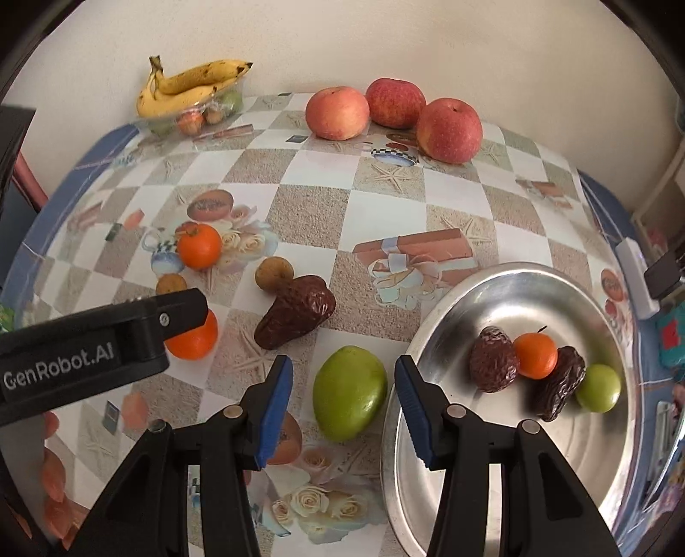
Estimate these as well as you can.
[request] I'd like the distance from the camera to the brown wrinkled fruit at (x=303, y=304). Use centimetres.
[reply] approx. 14.6 cm
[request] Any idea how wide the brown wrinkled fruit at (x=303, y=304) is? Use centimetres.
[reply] approx. 2.8 cm
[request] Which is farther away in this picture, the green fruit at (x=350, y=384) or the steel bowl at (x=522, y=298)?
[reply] the steel bowl
